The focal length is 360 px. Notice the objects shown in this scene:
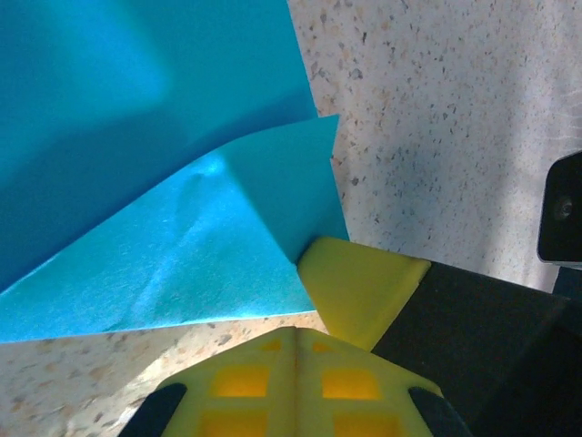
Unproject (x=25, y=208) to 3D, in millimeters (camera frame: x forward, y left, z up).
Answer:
(63, 48, 2)

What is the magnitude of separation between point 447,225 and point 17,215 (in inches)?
7.63

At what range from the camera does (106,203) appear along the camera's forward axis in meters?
0.073

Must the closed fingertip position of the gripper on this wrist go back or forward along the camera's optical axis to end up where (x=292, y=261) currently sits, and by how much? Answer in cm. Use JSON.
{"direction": "forward", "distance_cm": 2.2}

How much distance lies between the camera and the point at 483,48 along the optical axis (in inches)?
7.10

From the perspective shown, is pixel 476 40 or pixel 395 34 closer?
pixel 395 34

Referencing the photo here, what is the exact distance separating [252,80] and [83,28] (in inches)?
1.52

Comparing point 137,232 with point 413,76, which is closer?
point 137,232

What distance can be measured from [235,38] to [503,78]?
0.623 ft

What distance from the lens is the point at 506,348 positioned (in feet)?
0.270

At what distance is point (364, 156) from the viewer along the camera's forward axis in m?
0.131

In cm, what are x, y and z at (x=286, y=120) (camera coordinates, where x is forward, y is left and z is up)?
(10.1, 0.1, 2.8)

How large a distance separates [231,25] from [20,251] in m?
0.065

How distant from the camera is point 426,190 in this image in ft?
0.562

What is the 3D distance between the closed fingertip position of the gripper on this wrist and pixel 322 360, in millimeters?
22

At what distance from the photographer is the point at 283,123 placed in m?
0.100

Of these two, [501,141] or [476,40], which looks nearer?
[476,40]

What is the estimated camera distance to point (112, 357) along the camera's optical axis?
0.082 meters

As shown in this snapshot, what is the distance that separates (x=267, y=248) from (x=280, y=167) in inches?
0.95

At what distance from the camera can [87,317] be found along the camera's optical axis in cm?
7.5

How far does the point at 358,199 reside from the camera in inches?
5.30

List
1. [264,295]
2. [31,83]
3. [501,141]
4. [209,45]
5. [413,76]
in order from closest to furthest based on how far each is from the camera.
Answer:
[31,83]
[209,45]
[264,295]
[413,76]
[501,141]

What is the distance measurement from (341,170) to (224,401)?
0.085 m

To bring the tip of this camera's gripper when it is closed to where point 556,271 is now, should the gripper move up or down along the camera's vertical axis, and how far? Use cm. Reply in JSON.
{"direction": "down", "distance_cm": 4.5}

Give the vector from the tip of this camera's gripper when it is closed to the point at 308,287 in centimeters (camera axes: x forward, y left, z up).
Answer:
(1.7, -0.4, 1.3)

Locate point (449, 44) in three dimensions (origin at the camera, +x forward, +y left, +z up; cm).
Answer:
(15.5, -7.0, 7.7)

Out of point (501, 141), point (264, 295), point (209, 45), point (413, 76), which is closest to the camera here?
point (209, 45)
